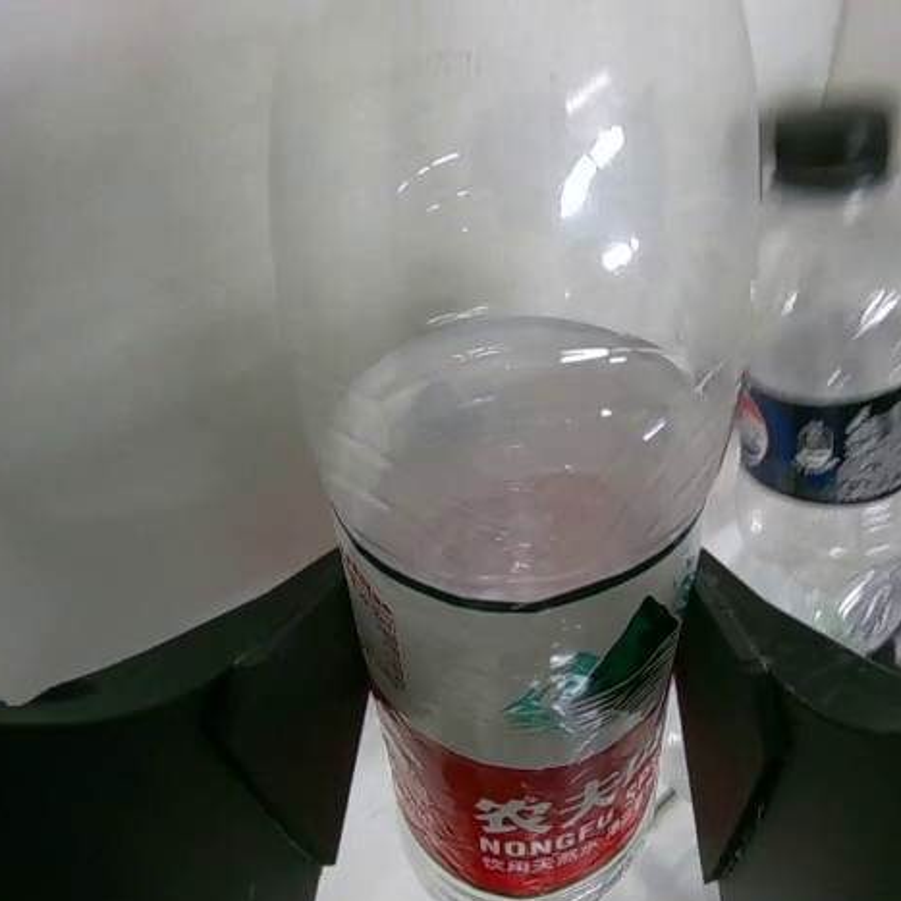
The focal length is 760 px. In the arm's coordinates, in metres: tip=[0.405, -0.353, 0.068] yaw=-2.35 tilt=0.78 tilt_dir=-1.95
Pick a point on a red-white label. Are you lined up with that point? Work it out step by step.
Red-white label: pixel (516, 830)
Spot straight below the gripper: (397, 458)
Offset right in the image ~ -0.029 m (as if seen from straight overhead; perspective puts the point's pixel right of the landing spot)
Offset up in the image ~ -0.022 m
Image right, in the arm's axes = (cos(yaw), sin(yaw)) = (cos(-2.35), sin(-2.35)) = (-0.703, -0.711)
Image up, in the arm's axes = (-sin(yaw), cos(yaw)) = (0.711, -0.703)
Move = offset right * image right + offset up * image up = -0.029 * (-0.703, -0.711) + (-0.022) * (0.711, -0.703) = (0.005, 0.036) m
Goal = tip + move = (0.405, -0.353) + (0.005, 0.036) = (0.410, -0.317) m
Distance to move = sqrt(0.005**2 + 0.036**2) = 0.036 m
Lined up (within 0.02 m)? 0.036 >= 0.02, so no
